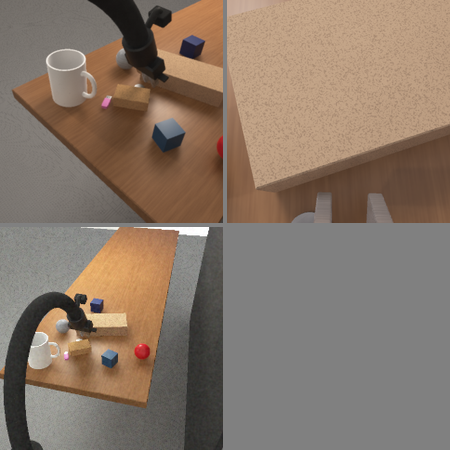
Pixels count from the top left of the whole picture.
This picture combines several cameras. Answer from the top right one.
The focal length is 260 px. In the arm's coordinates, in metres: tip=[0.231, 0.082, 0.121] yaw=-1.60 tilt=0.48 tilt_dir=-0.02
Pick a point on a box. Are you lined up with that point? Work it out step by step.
Box: pixel (377, 67)
Spot straight below the gripper: (346, 208)
Gap right in the image ≈ 0.014 m
Gap up in the image ≈ 0.072 m
Image right, in the arm's axes = (cos(yaw), sin(yaw)) = (cos(-1.60), sin(-1.60)) = (-0.029, -1.000)
Image up, in the arm's axes = (-sin(yaw), cos(yaw)) = (1.000, -0.029)
Move = gap right × image right + gap up × image up = 0.014 × (-0.029, -1.000) + 0.072 × (1.000, -0.029) = (0.072, -0.016) m
Target = tip + move = (0.231, 0.082) + (0.072, -0.016) = (0.303, 0.066) m
Distance to move = √(0.072² + (-0.016)²) = 0.074 m
Lined up (within 0.02 m)? 0.074 ≥ 0.02, so no
